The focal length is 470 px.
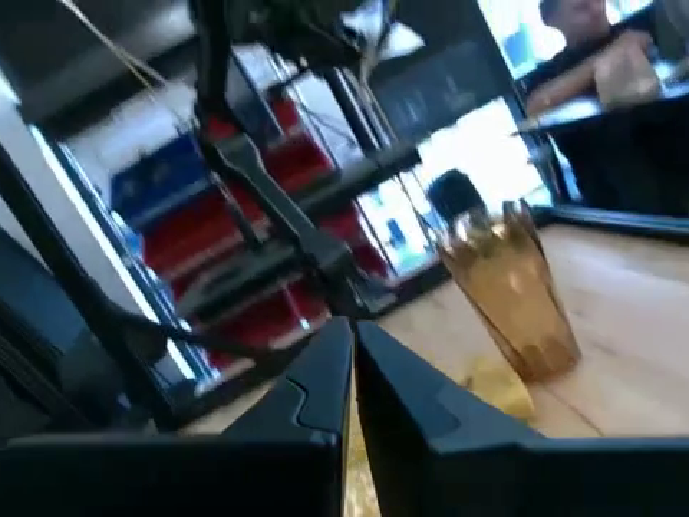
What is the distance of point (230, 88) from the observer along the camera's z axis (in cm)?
74.5

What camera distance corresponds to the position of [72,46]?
288.7 centimetres

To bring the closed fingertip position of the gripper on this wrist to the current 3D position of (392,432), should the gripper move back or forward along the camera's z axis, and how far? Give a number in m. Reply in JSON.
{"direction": "back", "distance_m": 0.036}

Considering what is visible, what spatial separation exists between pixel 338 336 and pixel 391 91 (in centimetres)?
298.0

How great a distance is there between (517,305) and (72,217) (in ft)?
10.556

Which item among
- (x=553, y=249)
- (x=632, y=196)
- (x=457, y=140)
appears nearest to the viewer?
(x=553, y=249)

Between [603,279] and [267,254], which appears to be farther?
[267,254]

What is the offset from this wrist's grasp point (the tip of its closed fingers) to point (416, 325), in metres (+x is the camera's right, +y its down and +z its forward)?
(0.102, 0.079, 0.586)

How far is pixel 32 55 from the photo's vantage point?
2.862 m

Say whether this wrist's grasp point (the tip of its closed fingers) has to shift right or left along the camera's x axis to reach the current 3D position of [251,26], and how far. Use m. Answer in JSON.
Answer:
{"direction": "left", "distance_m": 0.103}

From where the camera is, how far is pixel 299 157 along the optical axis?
7.227ft

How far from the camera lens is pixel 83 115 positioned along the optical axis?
2.978 meters

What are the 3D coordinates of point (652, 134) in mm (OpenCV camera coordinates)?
(848, -343, 1347)

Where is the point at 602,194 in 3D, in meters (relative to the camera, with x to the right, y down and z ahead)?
(0.782, -0.195, 1.478)

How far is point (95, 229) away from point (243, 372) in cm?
264.8

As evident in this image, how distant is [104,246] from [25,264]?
481mm

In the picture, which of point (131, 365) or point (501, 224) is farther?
point (131, 365)

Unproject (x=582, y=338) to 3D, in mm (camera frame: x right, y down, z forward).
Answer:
(231, 78, 471)

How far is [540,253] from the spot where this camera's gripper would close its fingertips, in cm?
36.6

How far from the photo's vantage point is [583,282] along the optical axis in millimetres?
570

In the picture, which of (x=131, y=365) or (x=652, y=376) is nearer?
(x=652, y=376)

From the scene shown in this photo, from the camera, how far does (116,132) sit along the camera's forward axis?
2981 mm

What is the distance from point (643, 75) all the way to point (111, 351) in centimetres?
128.9

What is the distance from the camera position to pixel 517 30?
8.640 feet

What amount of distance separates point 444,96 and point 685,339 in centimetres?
269.5

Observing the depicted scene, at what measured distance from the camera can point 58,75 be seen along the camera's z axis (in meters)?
2.901

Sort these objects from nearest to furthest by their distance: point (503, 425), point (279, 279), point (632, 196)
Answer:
point (503, 425) → point (279, 279) → point (632, 196)
